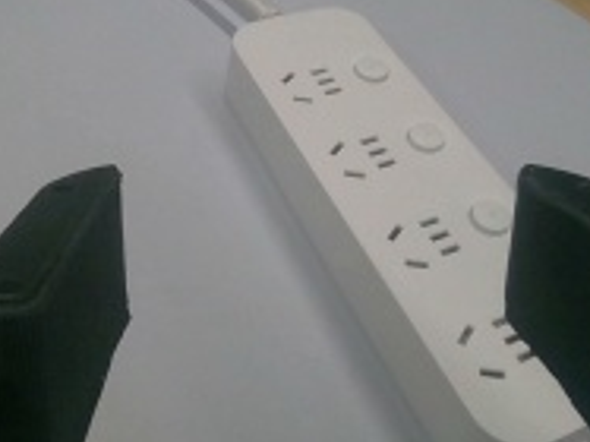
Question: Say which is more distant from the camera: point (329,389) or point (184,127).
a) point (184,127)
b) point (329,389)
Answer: a

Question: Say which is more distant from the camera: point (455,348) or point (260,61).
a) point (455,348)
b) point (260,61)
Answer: b

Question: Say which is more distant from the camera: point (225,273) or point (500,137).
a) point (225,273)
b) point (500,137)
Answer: b

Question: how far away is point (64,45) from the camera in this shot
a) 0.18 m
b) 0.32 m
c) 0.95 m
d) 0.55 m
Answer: b

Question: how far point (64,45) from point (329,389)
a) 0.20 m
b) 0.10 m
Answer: a

